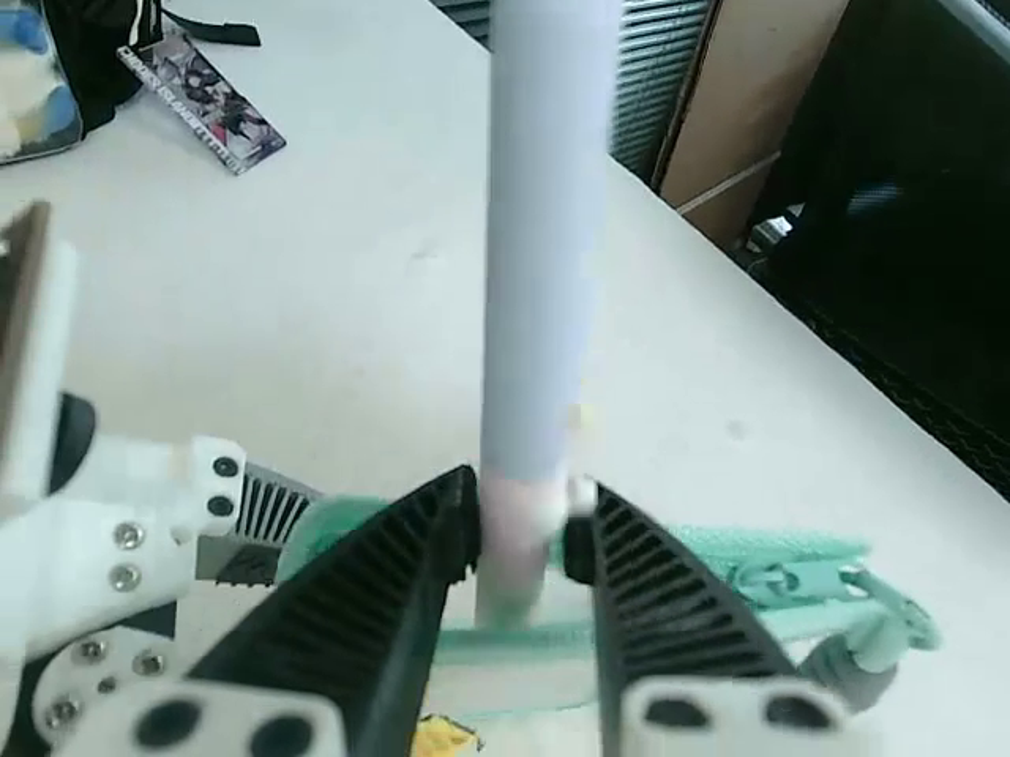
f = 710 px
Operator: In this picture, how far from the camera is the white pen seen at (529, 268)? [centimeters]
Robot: 10.1
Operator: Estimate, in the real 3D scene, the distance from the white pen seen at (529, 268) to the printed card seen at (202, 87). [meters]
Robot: 0.484
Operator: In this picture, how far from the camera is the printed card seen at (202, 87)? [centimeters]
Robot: 49.1
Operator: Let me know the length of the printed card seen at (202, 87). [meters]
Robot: 0.101
